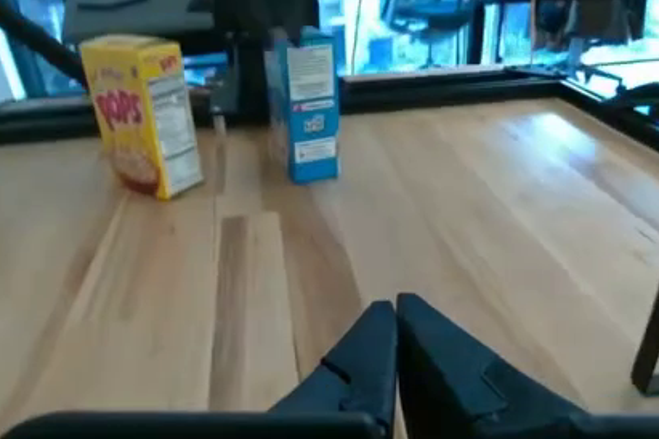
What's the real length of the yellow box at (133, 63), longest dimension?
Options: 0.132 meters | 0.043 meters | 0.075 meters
0.132 meters
